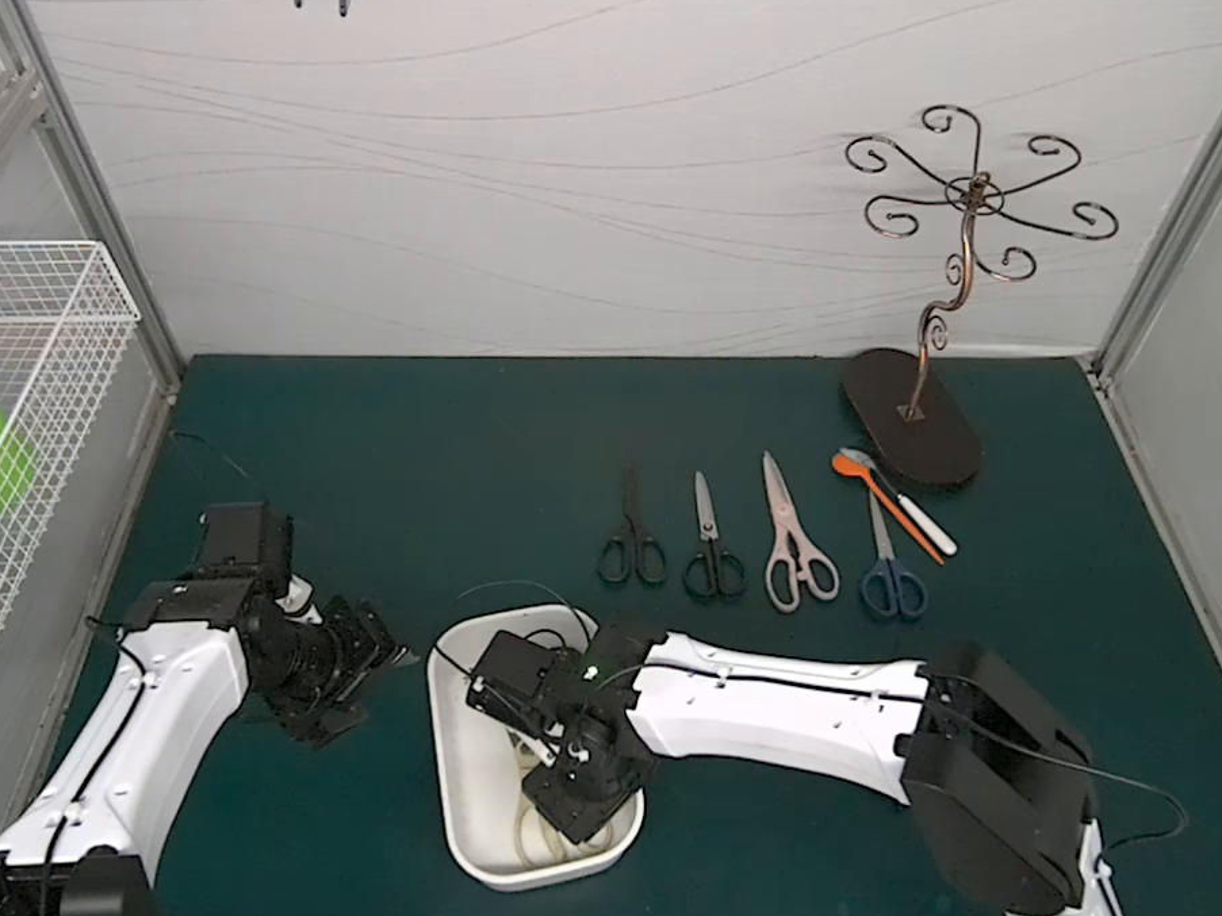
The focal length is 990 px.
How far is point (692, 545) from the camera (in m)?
1.070
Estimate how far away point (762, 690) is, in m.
0.573
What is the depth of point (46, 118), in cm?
96.4
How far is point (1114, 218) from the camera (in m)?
0.908
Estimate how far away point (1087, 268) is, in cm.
115.7
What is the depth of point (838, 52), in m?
0.967
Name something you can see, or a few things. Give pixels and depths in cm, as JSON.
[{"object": "pink scissors", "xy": [799, 567], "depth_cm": 104.3}, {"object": "large black scissors", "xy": [638, 554], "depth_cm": 106.0}, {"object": "black handled steel scissors", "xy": [716, 571], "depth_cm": 103.8}, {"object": "blue yellow handled scissors", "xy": [889, 587], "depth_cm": 102.6}, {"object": "brown metal hook stand", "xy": [912, 409], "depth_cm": 116.0}, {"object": "orange spoon", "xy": [842, 464], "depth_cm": 113.9}]
